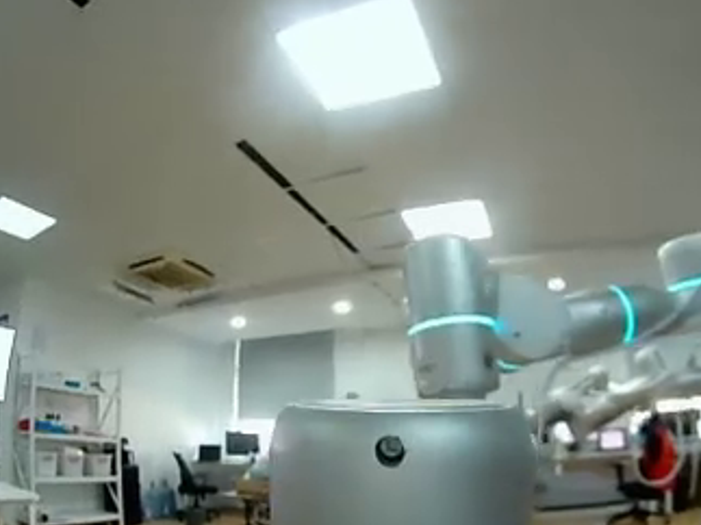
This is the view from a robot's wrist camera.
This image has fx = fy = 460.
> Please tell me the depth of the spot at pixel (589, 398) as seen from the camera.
149.4 centimeters.
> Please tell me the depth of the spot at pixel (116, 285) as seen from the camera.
452.4 centimeters.
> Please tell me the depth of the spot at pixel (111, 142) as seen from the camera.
247.4 centimeters.
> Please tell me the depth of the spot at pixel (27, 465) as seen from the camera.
333.9 centimeters.
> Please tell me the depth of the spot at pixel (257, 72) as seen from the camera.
211.7 centimeters.
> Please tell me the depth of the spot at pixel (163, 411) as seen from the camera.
536.9 centimeters.
